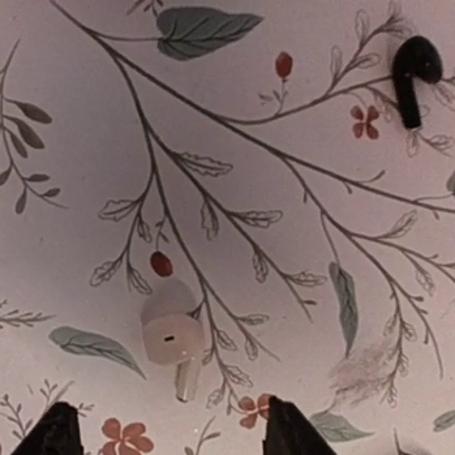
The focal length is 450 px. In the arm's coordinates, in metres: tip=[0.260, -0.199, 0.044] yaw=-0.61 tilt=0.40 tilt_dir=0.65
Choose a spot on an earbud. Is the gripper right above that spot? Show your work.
Earbud: at (417, 59)
Spot straight below the gripper: (158, 357)
Offset right in the picture ≈ 0.083 m
Offset up in the picture ≈ 0.094 m
Picture right, in the arm's axes = (cos(yaw), sin(yaw)) = (cos(-0.61), sin(-0.61)) = (0.820, -0.573)
Picture up, in the arm's axes = (-sin(yaw), cos(yaw)) = (0.573, 0.820)
Move = offset right × picture right + offset up × picture up = 0.083 × (0.820, -0.573) + 0.094 × (0.573, 0.820) = (0.122, 0.030) m
New position = tip + move = (0.260, -0.199) + (0.122, 0.030) = (0.382, -0.169) m
Length of the move = √(0.122² + 0.030²) = 0.126 m
Lined up (within 0.02 m)? 0.126 ≥ 0.02, so no
